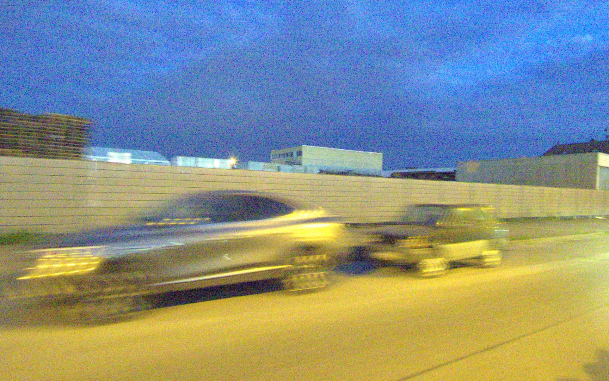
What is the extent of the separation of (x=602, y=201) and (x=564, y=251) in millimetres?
23787

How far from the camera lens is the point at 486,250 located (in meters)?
7.84

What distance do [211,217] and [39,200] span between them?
22.4ft

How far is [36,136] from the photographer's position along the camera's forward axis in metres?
14.4

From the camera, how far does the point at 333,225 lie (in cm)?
581

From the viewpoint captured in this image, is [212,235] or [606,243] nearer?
[212,235]

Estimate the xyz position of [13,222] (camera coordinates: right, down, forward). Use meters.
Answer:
(-7.16, 0.76, 8.35)

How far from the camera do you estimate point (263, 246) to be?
16.2 ft

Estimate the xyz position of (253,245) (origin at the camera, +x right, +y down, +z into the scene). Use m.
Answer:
(-0.72, 0.75, 4.88)

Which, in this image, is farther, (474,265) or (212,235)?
(474,265)

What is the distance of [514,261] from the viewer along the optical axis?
333 inches

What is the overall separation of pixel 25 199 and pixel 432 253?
31.6 ft

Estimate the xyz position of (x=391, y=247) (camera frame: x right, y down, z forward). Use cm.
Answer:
(171, 109, 691)

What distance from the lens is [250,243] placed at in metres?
4.82

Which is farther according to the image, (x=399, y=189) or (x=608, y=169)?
(x=608, y=169)

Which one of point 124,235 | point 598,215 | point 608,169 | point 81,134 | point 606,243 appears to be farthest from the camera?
point 608,169

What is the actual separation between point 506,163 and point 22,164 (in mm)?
45635

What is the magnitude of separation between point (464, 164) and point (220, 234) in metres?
47.6

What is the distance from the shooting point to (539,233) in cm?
1418

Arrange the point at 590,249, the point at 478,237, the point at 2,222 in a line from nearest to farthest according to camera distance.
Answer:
the point at 478,237 → the point at 2,222 → the point at 590,249

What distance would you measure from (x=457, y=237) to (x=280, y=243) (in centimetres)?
401

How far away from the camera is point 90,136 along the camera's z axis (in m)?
15.5

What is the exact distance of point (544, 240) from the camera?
13.5 metres
